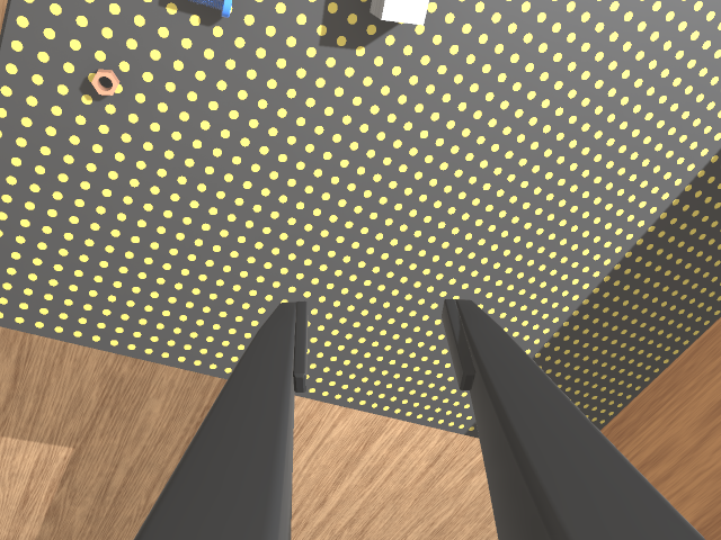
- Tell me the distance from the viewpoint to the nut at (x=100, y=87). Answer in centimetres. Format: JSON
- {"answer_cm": 30.6}
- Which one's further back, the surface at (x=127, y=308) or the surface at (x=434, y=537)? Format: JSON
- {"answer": "surface at (x=434, y=537)"}
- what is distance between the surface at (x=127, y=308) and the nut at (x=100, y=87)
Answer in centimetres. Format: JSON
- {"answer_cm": 16.7}
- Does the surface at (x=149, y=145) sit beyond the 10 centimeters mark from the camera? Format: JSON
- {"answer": true}
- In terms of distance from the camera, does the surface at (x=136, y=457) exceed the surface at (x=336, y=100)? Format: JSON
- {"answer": true}
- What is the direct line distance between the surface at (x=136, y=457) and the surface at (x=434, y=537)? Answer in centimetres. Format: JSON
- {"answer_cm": 112.4}
